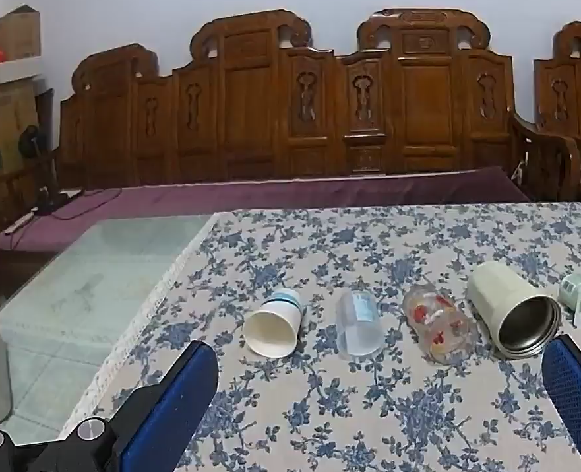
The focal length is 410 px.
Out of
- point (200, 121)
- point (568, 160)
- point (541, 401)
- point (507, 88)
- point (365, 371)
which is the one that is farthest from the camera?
point (200, 121)

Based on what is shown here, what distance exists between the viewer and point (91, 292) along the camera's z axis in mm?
726

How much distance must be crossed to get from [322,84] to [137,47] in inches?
35.49

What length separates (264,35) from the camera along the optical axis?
1504 millimetres

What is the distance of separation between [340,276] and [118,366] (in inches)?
15.09

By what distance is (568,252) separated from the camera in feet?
2.050

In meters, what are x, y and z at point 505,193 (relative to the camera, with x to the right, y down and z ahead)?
(0.700, -0.140, 1.192)

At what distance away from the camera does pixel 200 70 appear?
5.257 feet

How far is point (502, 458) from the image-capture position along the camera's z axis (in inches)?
12.32

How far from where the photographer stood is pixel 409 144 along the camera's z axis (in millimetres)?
1475

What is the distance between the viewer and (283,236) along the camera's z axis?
32.82 inches

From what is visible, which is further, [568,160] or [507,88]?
[507,88]

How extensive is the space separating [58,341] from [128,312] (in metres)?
0.141

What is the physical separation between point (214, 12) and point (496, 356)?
1.665 metres

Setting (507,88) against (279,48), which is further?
(279,48)

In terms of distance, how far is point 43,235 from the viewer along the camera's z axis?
131.0cm

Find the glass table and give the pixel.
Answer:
(79, 281)

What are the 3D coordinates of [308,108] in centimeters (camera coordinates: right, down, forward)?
(6.0, -49.6, 153.6)
